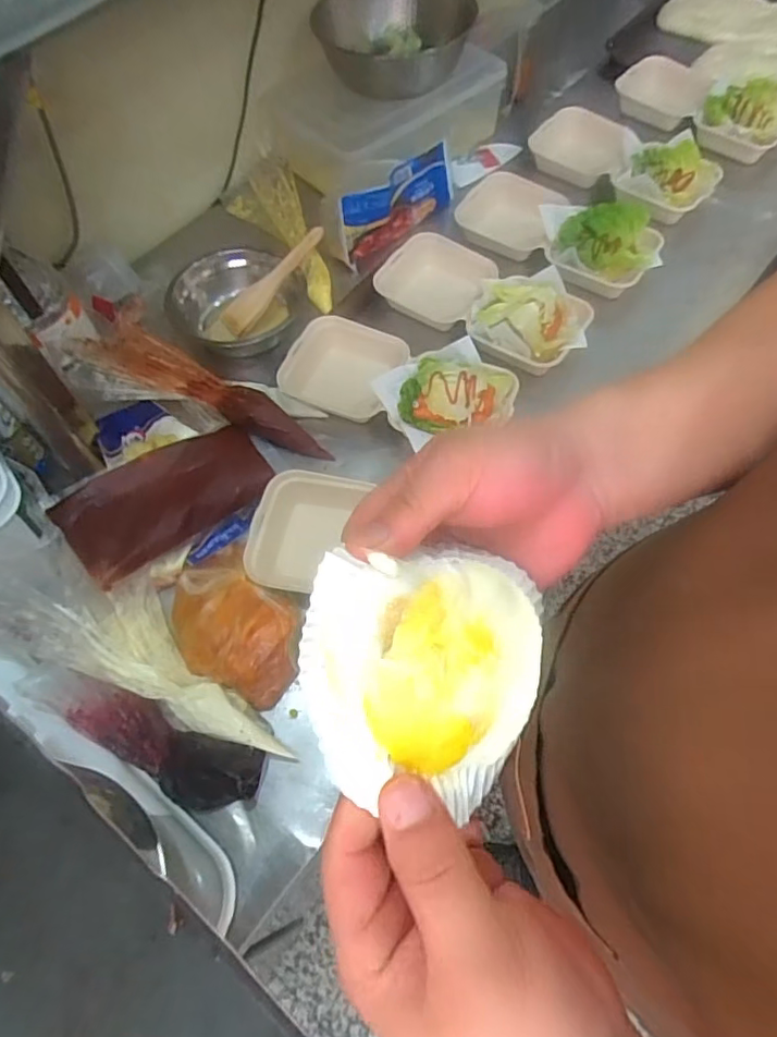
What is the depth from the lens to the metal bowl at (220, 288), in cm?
88.2
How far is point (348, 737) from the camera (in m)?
0.223
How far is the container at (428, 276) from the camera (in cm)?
91.6
